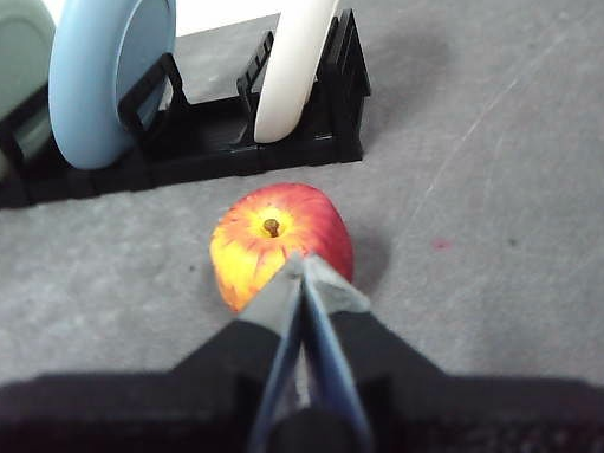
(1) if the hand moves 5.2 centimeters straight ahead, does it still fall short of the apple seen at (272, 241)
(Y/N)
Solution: Y.
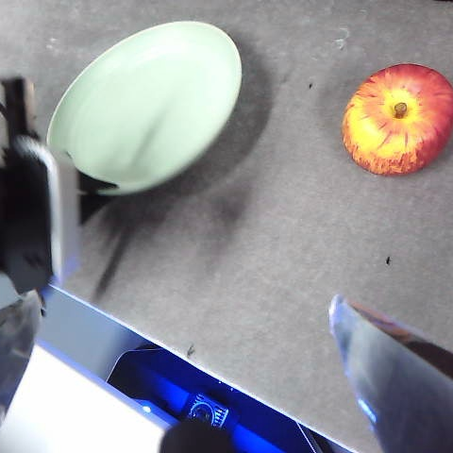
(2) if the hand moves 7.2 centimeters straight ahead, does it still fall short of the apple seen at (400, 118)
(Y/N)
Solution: Y.
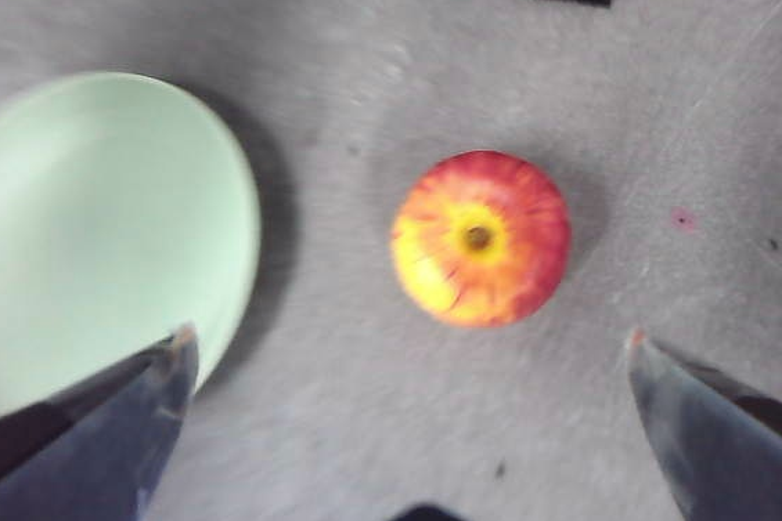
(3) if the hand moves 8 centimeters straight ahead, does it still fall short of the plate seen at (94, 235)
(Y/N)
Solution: Y.
